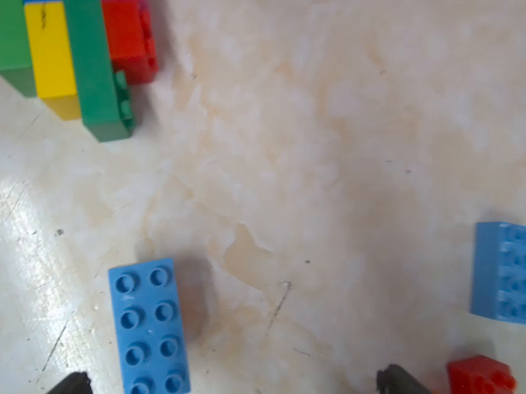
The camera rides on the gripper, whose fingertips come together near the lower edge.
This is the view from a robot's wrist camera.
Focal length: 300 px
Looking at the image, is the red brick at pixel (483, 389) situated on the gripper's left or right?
right
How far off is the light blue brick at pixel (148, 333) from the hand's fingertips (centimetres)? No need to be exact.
7 cm
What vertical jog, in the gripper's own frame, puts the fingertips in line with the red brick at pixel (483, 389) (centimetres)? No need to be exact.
down 9 cm
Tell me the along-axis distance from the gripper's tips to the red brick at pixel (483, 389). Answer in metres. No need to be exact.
0.07 m
